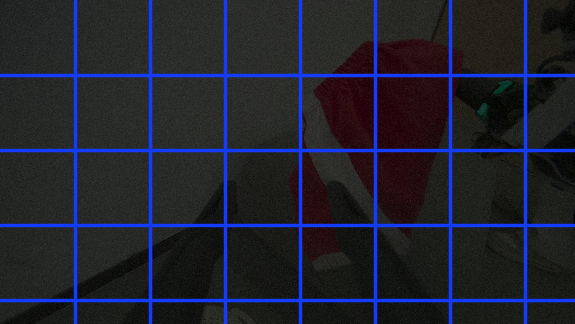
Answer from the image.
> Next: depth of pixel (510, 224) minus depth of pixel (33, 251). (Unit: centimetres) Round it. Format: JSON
{"answer_cm": 51}
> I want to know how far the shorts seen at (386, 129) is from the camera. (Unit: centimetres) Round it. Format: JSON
{"answer_cm": 20}
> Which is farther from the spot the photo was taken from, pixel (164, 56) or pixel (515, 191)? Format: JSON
{"answer": "pixel (515, 191)"}
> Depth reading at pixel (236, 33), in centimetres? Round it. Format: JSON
{"answer_cm": 52}
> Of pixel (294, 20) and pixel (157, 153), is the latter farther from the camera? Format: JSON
{"answer": false}
